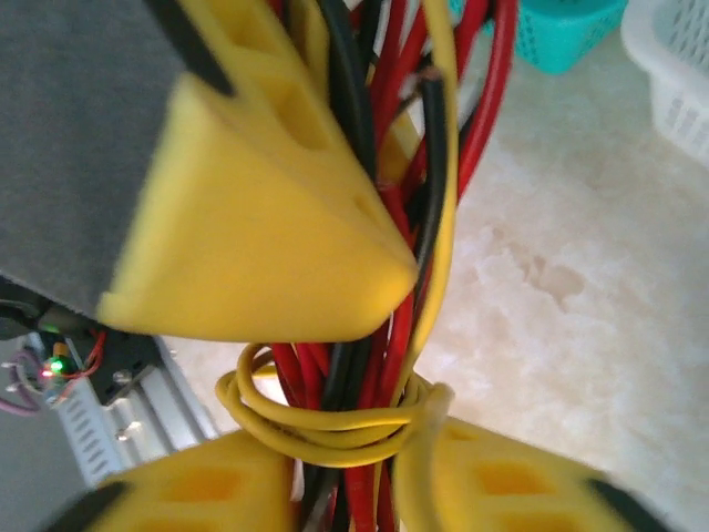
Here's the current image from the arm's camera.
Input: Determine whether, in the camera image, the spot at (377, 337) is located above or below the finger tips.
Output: In the camera image, the spot at (377, 337) is above the finger tips.
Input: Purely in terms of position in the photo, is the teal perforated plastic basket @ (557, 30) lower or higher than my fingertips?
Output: In the photo, the teal perforated plastic basket @ (557, 30) appears higher than the fingertips.
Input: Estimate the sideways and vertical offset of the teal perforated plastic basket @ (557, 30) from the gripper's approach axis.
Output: In gripper coordinates, pointing the fingers straight at the teal perforated plastic basket @ (557, 30) calls for a shift of 125 mm to the right and 90 mm up.
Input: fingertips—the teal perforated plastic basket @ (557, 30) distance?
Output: The teal perforated plastic basket @ (557, 30) sits 279 mm from the gripper's fingertips.
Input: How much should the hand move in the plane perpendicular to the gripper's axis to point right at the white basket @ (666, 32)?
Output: The sideways and vertical offset from the gripper's axis to the white basket @ (666, 32) is 183 mm to the right and 88 mm up.
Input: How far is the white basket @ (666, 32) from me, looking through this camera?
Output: The z-distance from the camera to the white basket @ (666, 32) is 253 mm.
